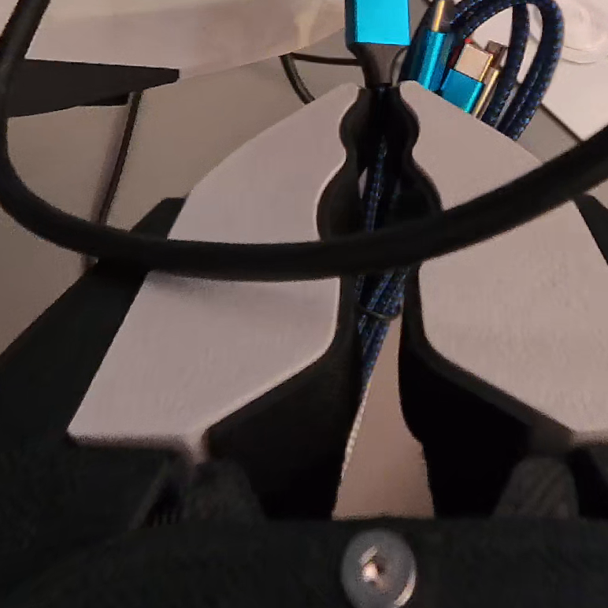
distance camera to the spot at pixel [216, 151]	40 centimetres
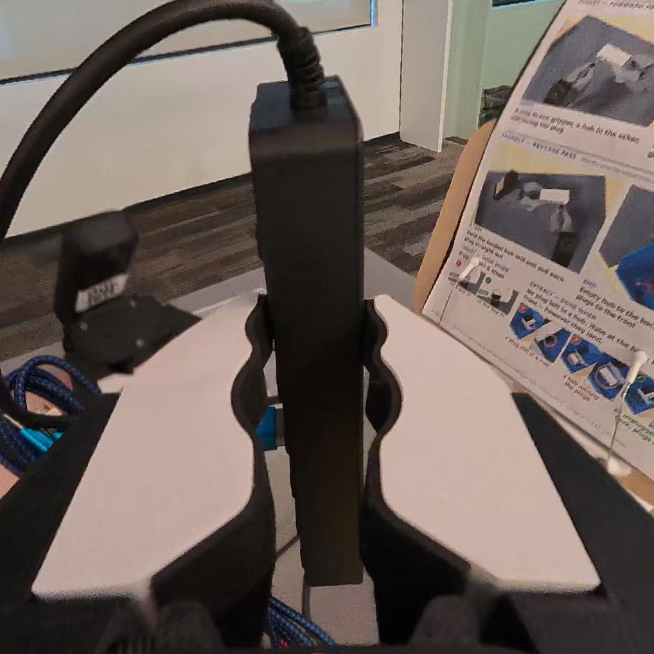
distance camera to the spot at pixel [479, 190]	51 centimetres
